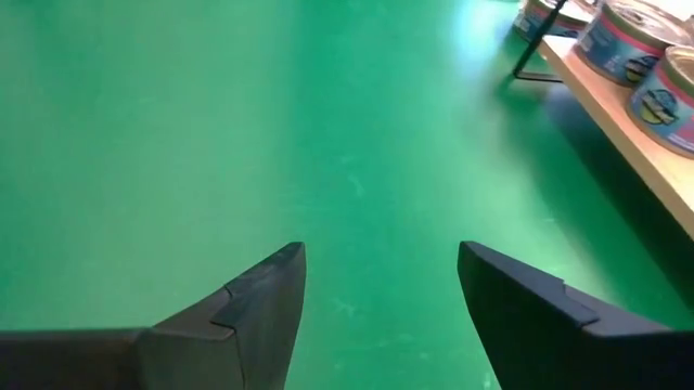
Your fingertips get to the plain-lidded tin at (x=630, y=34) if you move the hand 216 mm to the right, 80 mm up and 218 mm forward.
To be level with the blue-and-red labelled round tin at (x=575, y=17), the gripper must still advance 336 mm.
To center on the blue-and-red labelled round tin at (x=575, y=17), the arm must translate right.
